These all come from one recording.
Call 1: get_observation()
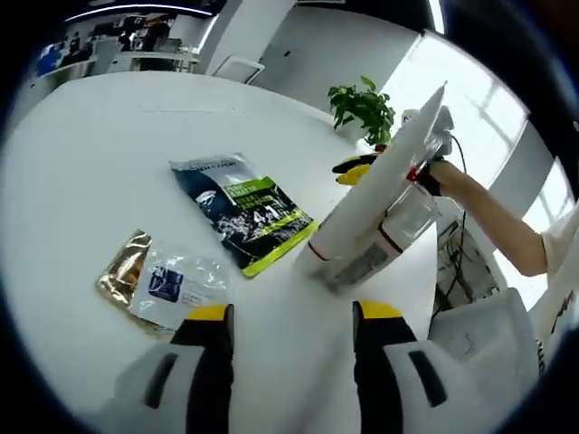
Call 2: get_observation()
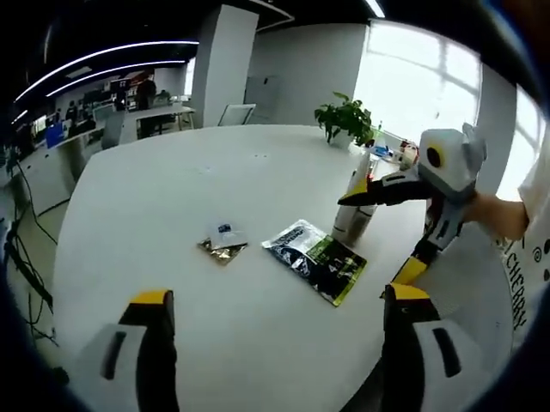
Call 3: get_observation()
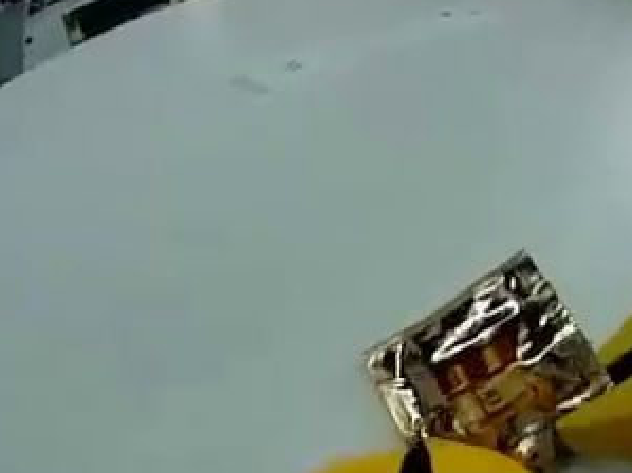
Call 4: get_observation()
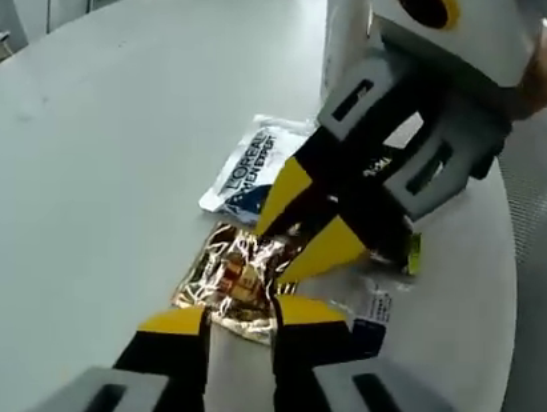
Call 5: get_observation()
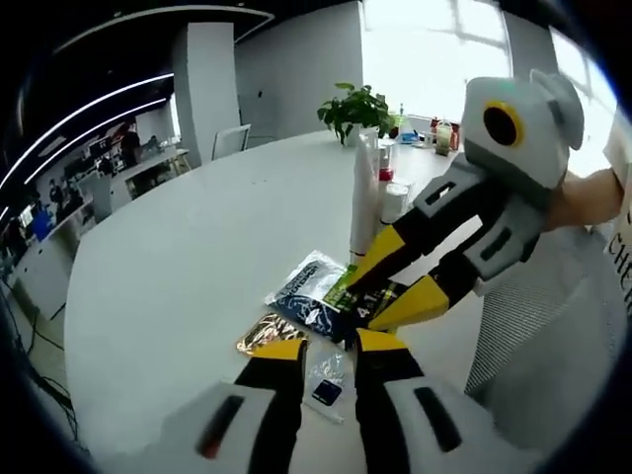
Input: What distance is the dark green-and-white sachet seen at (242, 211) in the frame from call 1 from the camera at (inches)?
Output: 7.5
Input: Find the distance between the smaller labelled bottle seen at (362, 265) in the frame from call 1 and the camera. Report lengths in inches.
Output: 5.7
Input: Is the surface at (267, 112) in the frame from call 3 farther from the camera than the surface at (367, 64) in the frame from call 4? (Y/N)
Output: Y
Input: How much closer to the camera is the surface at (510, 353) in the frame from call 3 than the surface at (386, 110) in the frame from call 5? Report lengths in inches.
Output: 28.6
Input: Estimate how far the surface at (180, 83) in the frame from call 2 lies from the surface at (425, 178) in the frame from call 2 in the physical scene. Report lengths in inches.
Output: 248.1
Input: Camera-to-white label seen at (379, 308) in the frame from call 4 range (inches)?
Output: 6.1
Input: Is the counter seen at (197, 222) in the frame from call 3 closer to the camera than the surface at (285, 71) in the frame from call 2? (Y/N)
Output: Y
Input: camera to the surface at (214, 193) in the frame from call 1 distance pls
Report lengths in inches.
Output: 7.3
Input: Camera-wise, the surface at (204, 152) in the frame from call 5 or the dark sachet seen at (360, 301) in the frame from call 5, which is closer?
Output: dark sachet seen at (360, 301) in the frame from call 5
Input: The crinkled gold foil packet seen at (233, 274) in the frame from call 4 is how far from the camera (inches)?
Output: 6.5
